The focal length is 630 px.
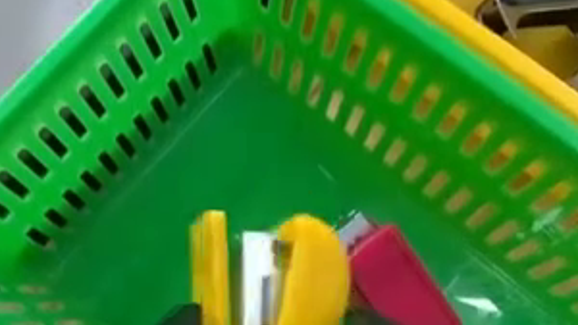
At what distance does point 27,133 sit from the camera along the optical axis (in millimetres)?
138

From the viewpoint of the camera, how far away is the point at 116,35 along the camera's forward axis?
0.145m

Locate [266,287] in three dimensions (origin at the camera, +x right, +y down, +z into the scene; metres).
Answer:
(-0.004, 0.020, 0.099)

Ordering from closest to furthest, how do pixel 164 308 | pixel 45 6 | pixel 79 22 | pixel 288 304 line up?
pixel 288 304 → pixel 79 22 → pixel 164 308 → pixel 45 6

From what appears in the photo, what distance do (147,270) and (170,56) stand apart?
0.060 meters

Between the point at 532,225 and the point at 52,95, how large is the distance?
4.67 inches

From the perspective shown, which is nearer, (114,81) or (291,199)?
(114,81)

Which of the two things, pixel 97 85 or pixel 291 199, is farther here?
pixel 291 199

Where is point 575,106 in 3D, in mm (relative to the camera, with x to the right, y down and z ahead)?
(57, -11, 135)

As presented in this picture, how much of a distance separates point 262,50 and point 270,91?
0.045ft

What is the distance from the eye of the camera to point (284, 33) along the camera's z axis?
171 millimetres

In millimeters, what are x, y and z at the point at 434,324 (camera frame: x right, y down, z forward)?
(36, 41, 157)

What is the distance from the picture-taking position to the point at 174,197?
182mm

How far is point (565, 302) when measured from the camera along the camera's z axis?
171mm

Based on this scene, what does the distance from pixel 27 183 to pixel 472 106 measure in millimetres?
105

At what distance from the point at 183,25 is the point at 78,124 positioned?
3.7 cm

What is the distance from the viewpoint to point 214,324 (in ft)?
0.315

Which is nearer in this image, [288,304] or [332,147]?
[288,304]

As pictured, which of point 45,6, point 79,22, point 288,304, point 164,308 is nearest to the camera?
point 288,304

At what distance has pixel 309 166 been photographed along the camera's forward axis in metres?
0.187

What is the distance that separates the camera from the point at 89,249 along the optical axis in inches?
6.92

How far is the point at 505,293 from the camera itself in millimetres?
177

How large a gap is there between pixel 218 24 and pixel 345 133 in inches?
1.86
